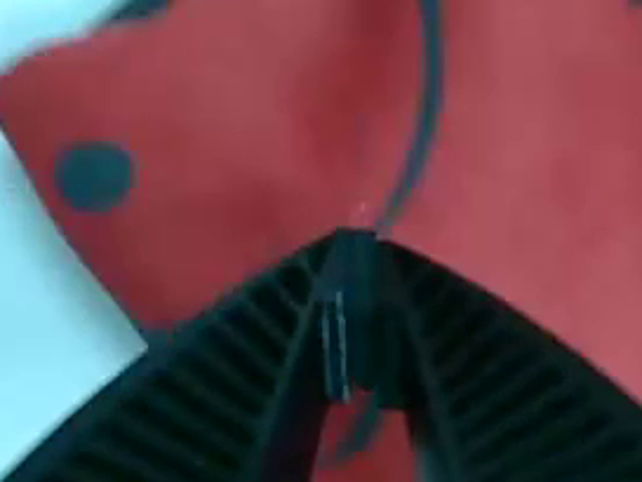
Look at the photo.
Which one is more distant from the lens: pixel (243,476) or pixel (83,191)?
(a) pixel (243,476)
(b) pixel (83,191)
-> (b)
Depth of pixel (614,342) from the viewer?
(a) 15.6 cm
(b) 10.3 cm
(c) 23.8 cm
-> (a)
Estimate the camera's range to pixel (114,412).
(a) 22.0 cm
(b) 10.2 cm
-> (b)
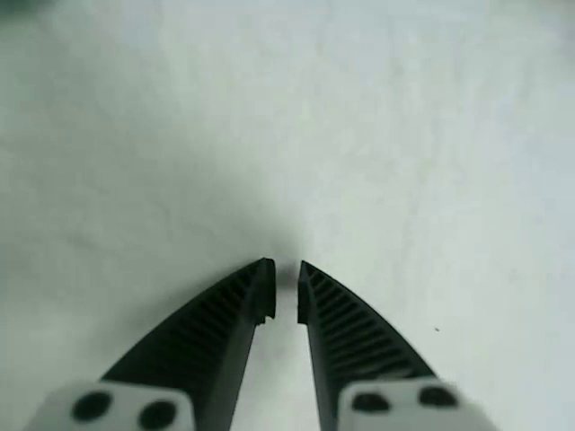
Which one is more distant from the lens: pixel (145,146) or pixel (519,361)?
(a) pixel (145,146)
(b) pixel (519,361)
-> (b)
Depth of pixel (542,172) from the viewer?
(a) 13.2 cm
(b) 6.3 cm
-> (a)
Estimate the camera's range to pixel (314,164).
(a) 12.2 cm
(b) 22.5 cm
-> (a)
